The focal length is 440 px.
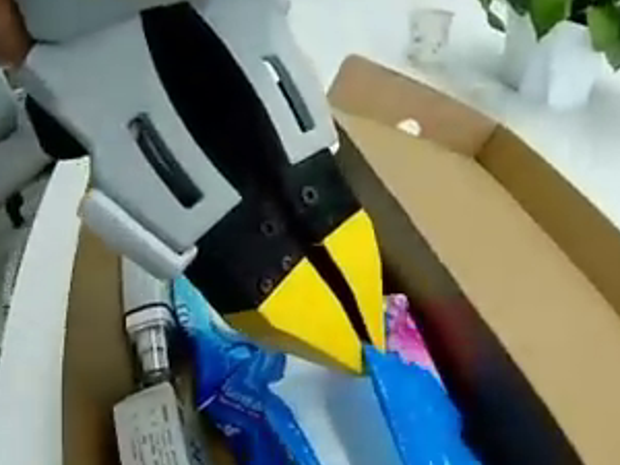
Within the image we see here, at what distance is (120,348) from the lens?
216mm

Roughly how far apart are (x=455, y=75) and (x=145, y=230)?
602 millimetres

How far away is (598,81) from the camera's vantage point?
642mm

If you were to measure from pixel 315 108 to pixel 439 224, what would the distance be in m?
0.108

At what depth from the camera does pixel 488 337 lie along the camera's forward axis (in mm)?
135

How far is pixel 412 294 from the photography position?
0.178 metres

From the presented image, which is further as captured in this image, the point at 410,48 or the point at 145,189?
the point at 410,48

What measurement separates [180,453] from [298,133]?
115 millimetres

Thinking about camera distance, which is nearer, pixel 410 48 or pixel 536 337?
pixel 536 337

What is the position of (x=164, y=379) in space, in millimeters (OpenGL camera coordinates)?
(-81, -73, -215)

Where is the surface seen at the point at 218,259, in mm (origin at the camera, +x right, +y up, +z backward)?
(-23, -6, -106)

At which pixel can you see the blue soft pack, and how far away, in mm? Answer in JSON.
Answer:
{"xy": [408, 428], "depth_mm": 119}

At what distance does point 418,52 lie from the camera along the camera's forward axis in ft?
2.080

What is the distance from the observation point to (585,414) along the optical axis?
127 millimetres

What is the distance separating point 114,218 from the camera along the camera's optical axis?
0.096 m

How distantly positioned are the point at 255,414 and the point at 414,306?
79 mm

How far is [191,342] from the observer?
0.223 metres

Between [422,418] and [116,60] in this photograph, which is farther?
[422,418]
